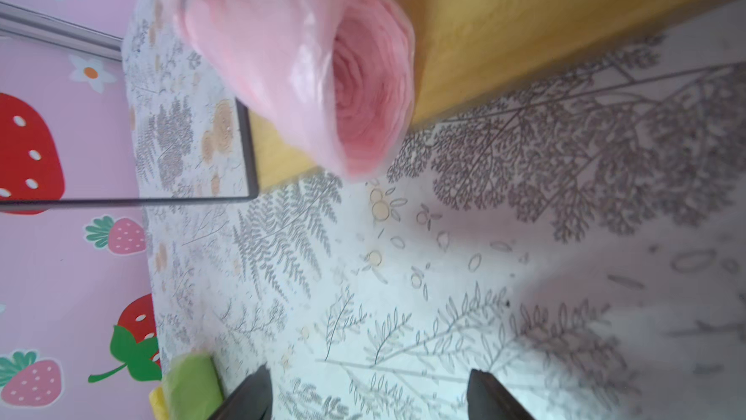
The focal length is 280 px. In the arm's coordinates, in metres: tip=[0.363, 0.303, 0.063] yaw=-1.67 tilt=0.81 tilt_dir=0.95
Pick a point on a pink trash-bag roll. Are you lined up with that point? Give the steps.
Pink trash-bag roll: at (308, 47)
Where the gripper would land if it went straight down: (439, 340)
Offset right in the picture: about -0.008 m
Offset up in the picture: about 0.098 m
Picture right, in the arm's axes = (cos(yaw), sin(yaw)) = (cos(-1.67), sin(-1.67)) = (-0.099, -0.995)
Picture up, in the arm's axes = (-sin(yaw), cos(yaw)) = (0.995, -0.099)
Move = offset right * picture right + offset up * picture up = -0.008 * (-0.099, -0.995) + 0.098 * (0.995, -0.099) = (0.098, -0.002) m
New position = tip + move = (0.363, 0.303) + (0.098, -0.002) = (0.461, 0.301) m
Length of the move = sqrt(0.098^2 + (-0.002)^2) = 0.098 m
Lined up (within 0.02 m)? 0.098 >= 0.02, so no
